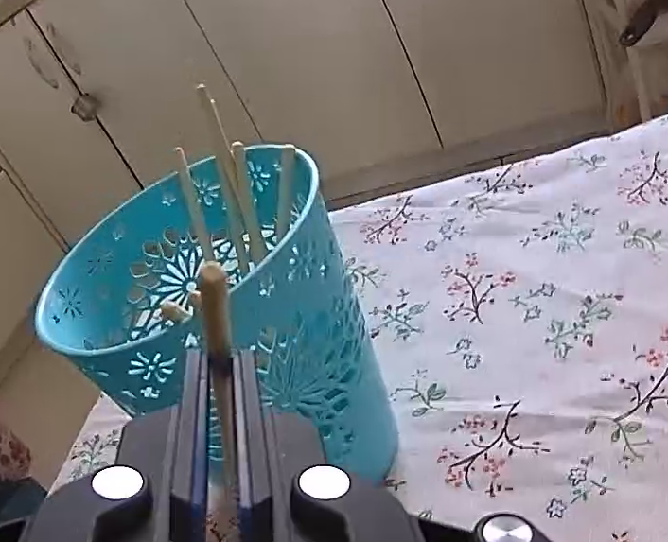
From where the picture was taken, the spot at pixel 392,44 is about 41.9 in away.
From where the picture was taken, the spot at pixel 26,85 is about 48.5 in away.
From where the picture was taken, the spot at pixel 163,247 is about 11.3 in away.
